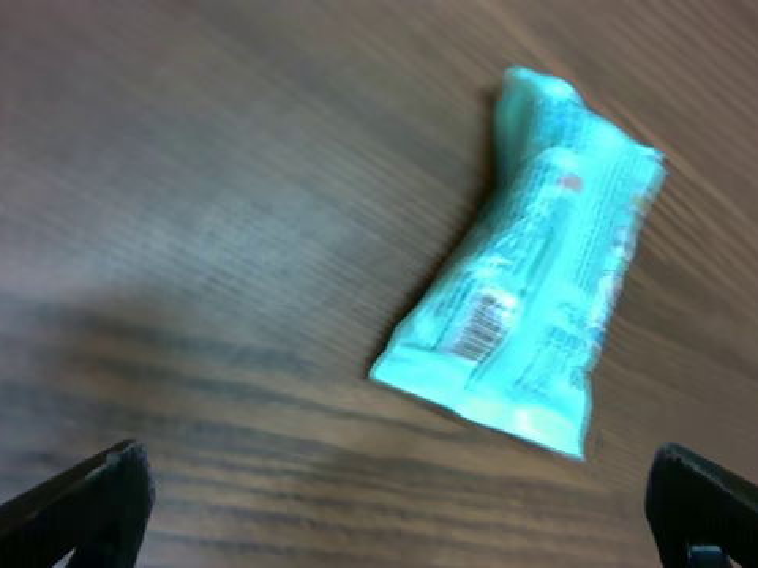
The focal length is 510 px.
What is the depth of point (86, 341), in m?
0.138
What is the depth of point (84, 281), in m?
0.139
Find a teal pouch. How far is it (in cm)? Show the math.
Location: (493, 347)
Opposite edges: (473, 421), (601, 117)
Apparent span = √((601 − 473)² + (421 − 117)²) = 330 px
Physical span ≈ 11.8 cm
Depth = focal length × physical span / apparent span = 510 × 11.8 / 330 = 18.2 cm
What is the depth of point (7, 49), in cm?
13.5
